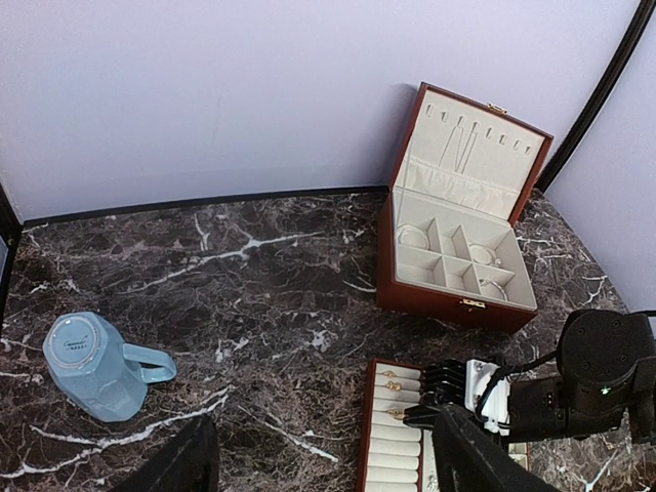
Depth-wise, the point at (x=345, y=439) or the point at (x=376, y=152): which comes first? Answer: The point at (x=345, y=439) is nearer the lens.
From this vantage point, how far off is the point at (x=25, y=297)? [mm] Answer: It's roughly 336mm from the lens.
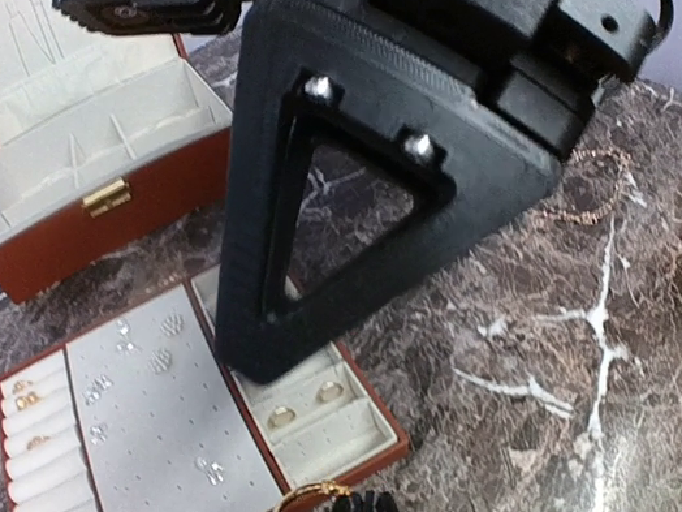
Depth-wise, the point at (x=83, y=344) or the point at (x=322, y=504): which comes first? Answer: The point at (x=322, y=504) is nearer the lens.
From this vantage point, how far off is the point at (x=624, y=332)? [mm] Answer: It's roughly 233mm from the lens.
